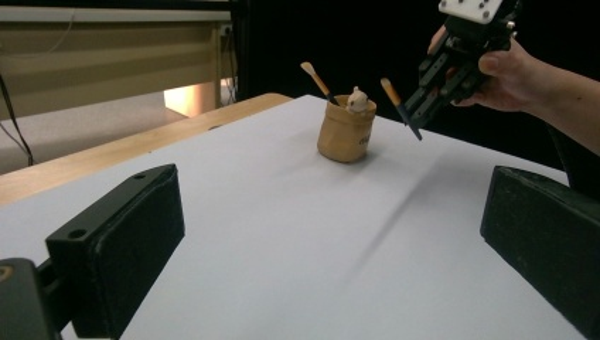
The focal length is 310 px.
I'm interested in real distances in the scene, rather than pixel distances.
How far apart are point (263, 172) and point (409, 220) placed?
0.189 metres

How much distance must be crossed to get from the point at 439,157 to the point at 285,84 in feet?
3.607

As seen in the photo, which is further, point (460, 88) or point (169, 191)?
point (460, 88)

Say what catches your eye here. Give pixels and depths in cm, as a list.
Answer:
- cup (345, 131): 42.3 cm

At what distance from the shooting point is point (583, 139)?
362 mm

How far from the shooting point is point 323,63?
126.8 centimetres

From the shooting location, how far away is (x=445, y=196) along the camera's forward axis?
1.308 feet

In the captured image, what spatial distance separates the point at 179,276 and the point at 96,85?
1509 mm

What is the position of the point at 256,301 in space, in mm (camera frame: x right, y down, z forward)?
(-34, 102, 239)

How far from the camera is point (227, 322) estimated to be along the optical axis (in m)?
0.222

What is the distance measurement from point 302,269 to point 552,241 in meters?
0.220

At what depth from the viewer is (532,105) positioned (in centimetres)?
36.3

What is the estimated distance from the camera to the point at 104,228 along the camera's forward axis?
0.060 meters

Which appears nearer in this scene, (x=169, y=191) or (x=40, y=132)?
(x=169, y=191)

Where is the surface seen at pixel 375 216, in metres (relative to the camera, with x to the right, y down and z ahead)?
(0.086, 0.052, 0.349)

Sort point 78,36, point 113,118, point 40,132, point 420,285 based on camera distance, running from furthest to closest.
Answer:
1. point 113,118
2. point 40,132
3. point 78,36
4. point 420,285

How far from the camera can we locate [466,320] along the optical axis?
0.244 meters

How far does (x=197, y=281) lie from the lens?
24.9cm
